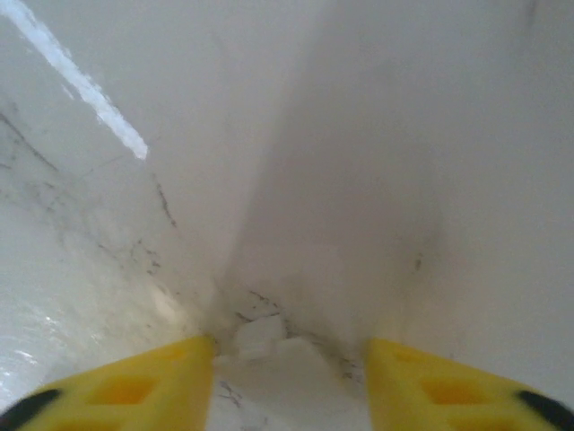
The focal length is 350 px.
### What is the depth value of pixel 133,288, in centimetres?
8.1 centimetres

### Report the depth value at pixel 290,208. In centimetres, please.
7.0 centimetres

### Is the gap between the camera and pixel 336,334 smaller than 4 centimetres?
no

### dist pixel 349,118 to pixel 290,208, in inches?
0.8 inches

